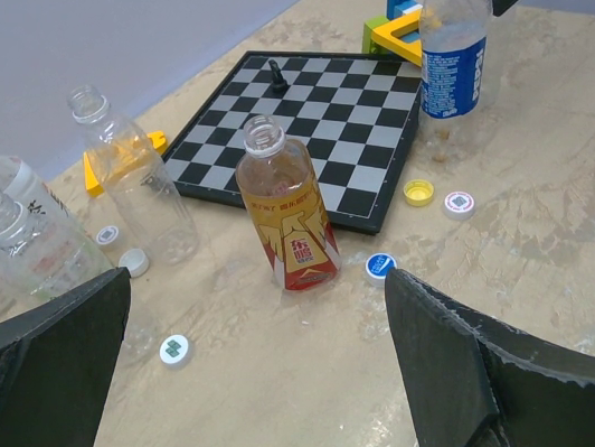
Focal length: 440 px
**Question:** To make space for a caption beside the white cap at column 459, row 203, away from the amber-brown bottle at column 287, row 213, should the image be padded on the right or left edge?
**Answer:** right

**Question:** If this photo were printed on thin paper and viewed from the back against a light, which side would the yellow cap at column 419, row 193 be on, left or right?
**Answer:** left

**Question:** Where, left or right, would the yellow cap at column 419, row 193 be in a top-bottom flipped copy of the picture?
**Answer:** right

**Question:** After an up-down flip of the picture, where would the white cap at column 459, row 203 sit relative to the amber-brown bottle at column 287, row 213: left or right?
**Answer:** right

